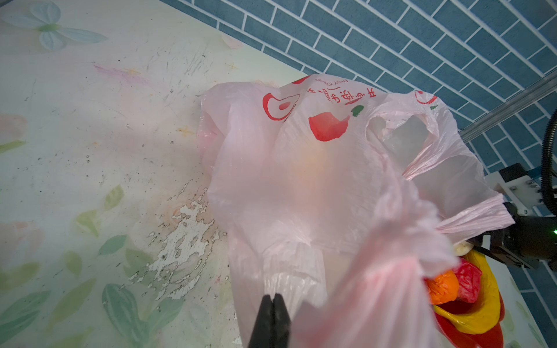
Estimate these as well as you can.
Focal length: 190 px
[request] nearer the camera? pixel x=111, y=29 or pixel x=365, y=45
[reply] pixel x=111, y=29
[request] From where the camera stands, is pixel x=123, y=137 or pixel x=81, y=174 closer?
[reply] pixel x=81, y=174
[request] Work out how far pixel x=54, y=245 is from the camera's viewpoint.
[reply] 19.4 centimetres
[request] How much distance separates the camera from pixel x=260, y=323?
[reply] 7.4 centimetres
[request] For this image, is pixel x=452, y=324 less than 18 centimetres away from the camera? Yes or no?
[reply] no
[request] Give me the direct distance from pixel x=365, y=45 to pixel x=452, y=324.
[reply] 61.5 centimetres
